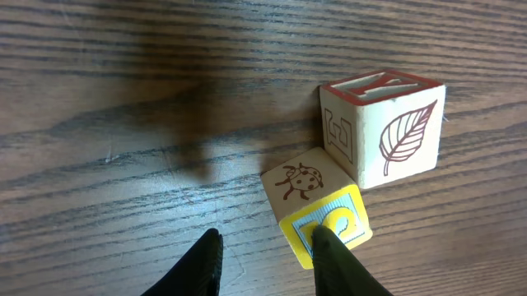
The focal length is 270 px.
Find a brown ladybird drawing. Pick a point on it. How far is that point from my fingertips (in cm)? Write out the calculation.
Where the fingertips would meet: at (261, 243), depth ~ 9.5 cm
Brown ladybird drawing: at (305, 177), depth ~ 10.2 cm
Forward = object depth - fingertip depth = 10.2 - 9.5 = 0.7 cm
Right of the fingertips ~ 1.6 cm
Down from the fingertips ~ -2.3 cm
Straight-line distance = sqrt(forward**2 + right**2 + down**2) = sqrt(0.7**2 + 1.6**2 + (-2.3)**2) = 2.9 cm
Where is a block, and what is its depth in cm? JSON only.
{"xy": [381, 105], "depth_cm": 7.8}
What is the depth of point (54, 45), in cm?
8.0
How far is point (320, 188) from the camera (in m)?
0.094
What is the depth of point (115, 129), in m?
0.094
